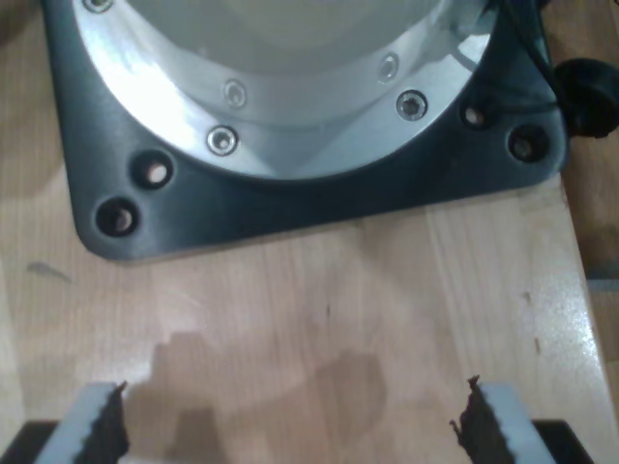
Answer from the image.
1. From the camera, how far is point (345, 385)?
The depth is 17.4 centimeters.
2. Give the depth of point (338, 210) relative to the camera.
15.9 centimeters.
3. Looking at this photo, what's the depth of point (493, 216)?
Close to 17.9 centimeters.
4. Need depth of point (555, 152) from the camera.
Maybe 17.8 centimeters.
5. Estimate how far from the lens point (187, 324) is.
Approximately 17.5 centimeters.
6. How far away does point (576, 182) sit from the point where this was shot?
It's 18.3 centimeters away.
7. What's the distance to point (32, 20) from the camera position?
Depth: 18.2 centimeters.
